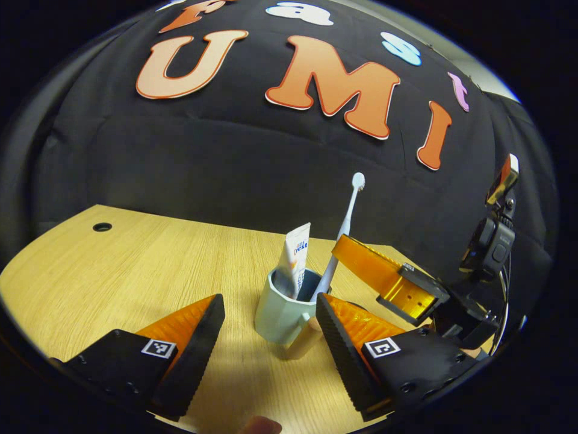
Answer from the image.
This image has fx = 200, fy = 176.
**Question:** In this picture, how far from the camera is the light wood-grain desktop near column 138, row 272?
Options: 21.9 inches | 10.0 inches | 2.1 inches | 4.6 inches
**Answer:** 10.0 inches

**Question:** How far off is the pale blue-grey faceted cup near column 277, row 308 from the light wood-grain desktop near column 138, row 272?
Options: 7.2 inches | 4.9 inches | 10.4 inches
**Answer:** 10.4 inches

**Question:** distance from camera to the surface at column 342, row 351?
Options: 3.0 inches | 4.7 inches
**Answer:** 3.0 inches

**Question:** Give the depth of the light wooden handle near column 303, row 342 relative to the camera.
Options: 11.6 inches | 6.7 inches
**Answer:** 6.7 inches

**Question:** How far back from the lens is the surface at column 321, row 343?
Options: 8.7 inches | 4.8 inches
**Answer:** 8.7 inches

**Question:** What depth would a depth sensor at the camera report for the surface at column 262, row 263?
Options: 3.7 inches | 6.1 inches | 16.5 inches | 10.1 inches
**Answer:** 16.5 inches

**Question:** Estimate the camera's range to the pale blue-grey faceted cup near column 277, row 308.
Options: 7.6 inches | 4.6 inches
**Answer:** 7.6 inches

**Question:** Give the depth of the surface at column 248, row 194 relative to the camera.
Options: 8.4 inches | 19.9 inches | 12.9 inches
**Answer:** 19.9 inches

